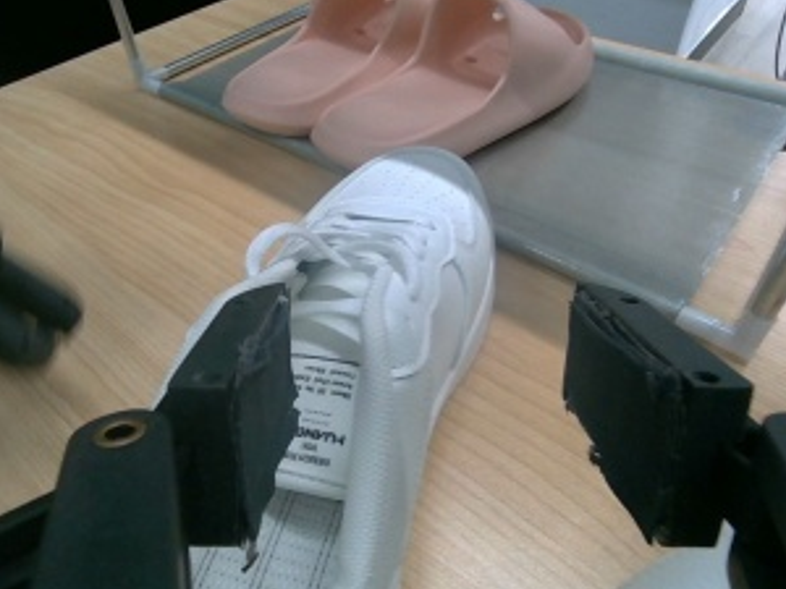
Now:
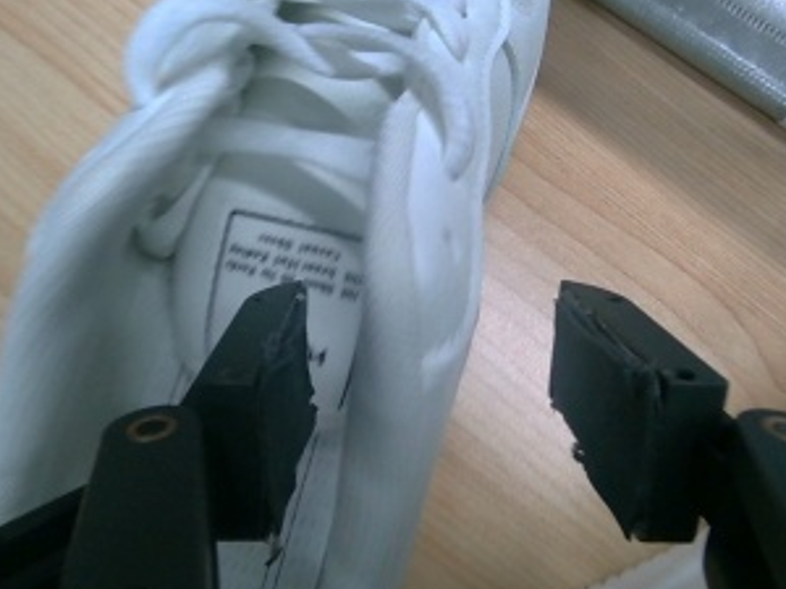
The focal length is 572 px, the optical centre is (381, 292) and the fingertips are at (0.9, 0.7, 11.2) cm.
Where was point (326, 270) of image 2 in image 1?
[346, 385]
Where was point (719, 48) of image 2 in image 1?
[618, 280]
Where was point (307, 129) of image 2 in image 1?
[336, 301]
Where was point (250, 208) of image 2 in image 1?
[301, 352]
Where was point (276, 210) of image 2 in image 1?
[316, 352]
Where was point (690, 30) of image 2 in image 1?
[596, 271]
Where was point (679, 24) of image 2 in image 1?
[588, 269]
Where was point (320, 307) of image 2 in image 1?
[343, 406]
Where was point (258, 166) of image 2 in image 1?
[307, 328]
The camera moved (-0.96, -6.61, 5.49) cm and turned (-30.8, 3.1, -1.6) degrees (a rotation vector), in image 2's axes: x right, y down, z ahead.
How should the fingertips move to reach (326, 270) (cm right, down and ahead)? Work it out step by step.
In image 1: (346, 385)
Lens distortion: small
Without the rotation = (346, 385) rotated by (30.8, -3.1, 1.6) degrees = (313, 64)
Disparity in y = 64 − 270 = -206 px
Pixels from centre = 64 − 292 = -228 px
Depth = (focal length × move down − pixels from centre × move ahead) / disparity = (572 × (-6.61) − (-228) × 5.49) / (-206) = (-3780.92 − (-1251.72)) / (-206) = -2529.2 / (-206) = 12.3 cm
Right of the camera = (x − centre x) × depth / focal length = (326 − 381) × 12.3 / 572 = -1.2 cm
Down from the camera = (y − centre y) × depth / focal length = (270 − 292) × 12.3 / 572 = -0.5 cm
Offset = (right, down, depth) − fingertips = (-1.2, -0.5, 12.3) − (0.9, 0.7, 11.2) = (-2.1, -1.2, 1.1) cm
Would closing now pinch that exact spot? maybe
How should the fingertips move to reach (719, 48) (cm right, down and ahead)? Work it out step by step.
In image 1: (618, 280)
Lens distortion: small
Without the rotation = (618, 280) rotated by (30.8, -3.1, 1.6) degrees = (624, -53)
Disparity in y = -53 − 48 = -101 px
Pixels from centre = -53 − 292 = -345 px
Depth = (focal length × move down − pixels from centre × move ahead) / disparity = (572 × (-6.61) − (-345) × 5.49) / (-101) = (-3780.92 − (-1894.05)) / (-101) = -1886.87 / (-101) = 18.7 cm
Right of the camera ≈ 11.2 cm
Down from the camera ≈ -8.1 cm
Offset = (right, down, depth) − fingertips = (11.2, -8.1, 18.7) − (0.9, 0.7, 11.2) = (10.3, -8.8, 7.5) cm
Would closing now pinch that exact spot? no
